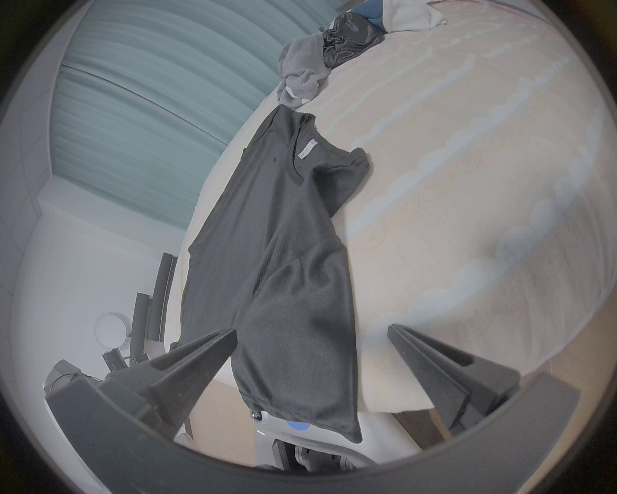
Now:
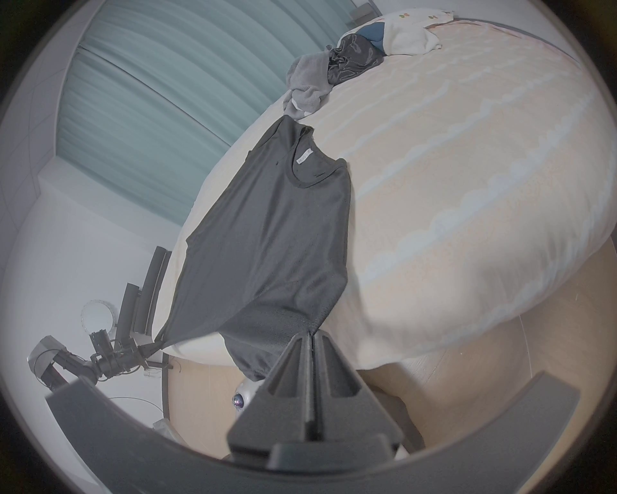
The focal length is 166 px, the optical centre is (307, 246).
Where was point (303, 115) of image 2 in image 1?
[300, 103]
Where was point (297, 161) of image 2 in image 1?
[299, 156]
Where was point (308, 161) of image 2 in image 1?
[313, 155]
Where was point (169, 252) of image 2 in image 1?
[175, 258]
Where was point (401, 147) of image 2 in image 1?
[436, 132]
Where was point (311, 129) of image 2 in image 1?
[312, 117]
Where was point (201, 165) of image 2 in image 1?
[200, 168]
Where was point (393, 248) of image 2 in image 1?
[446, 282]
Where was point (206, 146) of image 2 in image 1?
[202, 148]
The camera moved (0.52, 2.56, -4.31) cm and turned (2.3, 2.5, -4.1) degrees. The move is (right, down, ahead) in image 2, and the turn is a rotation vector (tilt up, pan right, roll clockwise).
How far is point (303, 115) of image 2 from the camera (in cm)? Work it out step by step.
Match in image 1: (300, 103)
Lens distortion: too large to triangulate
Depth by eye ≈ 35.7 cm
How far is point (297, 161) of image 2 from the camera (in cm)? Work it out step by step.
Match in image 1: (299, 156)
Lens distortion: too large to triangulate
Depth by eye ≈ 26.3 cm
